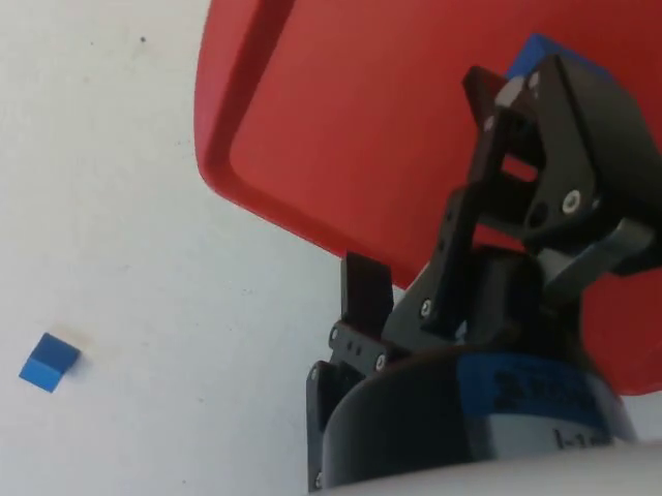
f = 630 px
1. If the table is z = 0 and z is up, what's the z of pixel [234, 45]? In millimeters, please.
Its height is 30 mm.
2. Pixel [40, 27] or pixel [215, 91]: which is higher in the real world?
It's pixel [215, 91].
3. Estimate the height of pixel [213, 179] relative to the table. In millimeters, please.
It's 16 mm up.
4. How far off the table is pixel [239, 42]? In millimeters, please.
It's 30 mm up.
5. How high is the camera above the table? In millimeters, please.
The camera is at 357 mm.
